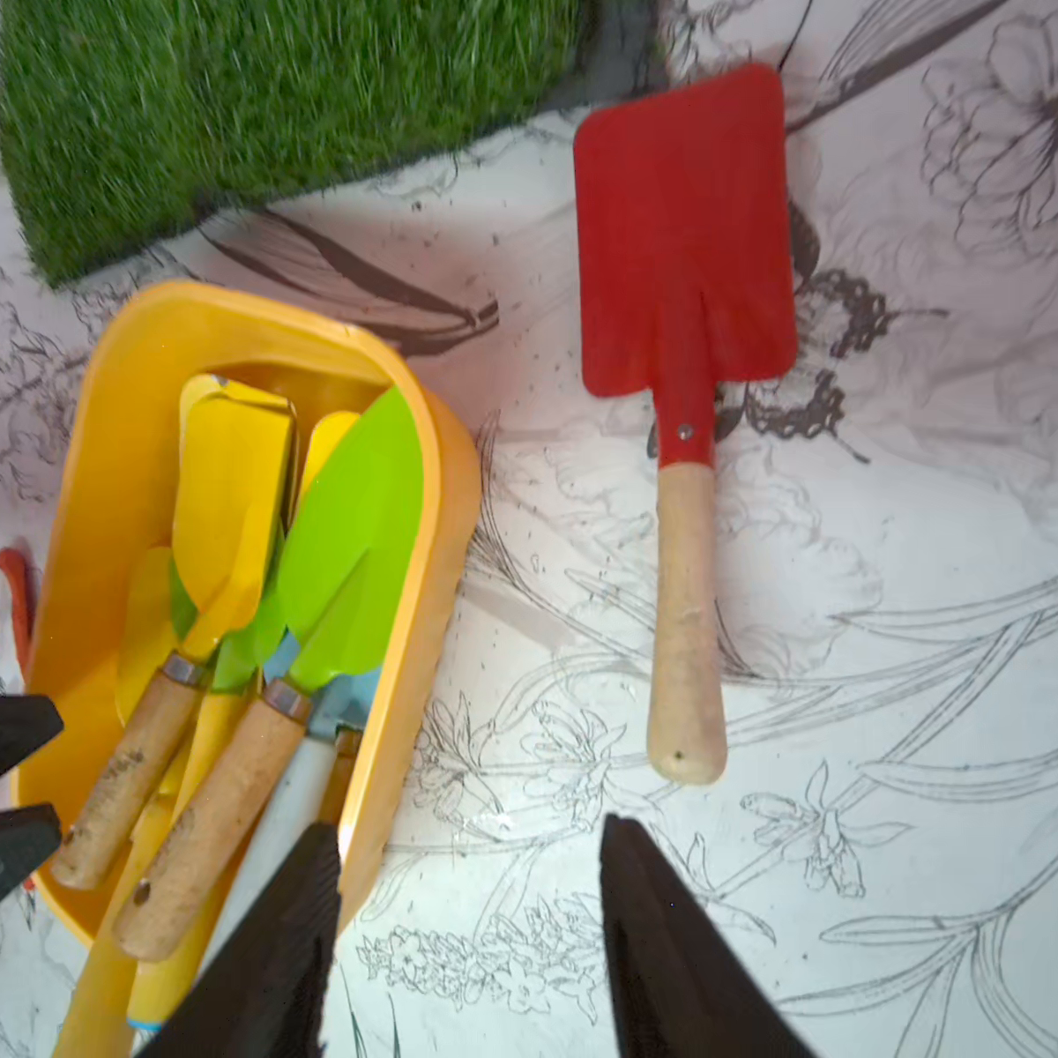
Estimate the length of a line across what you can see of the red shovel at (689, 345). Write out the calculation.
Physical size ~ 20.0 cm
Opposite edges: (675, 89), (714, 782)
Apparent size = sqrt((714 - 675)**2 + (782 - 89)**2) = 694 px
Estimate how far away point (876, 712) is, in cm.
18.5
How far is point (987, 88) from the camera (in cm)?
17.2
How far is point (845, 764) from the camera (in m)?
0.19
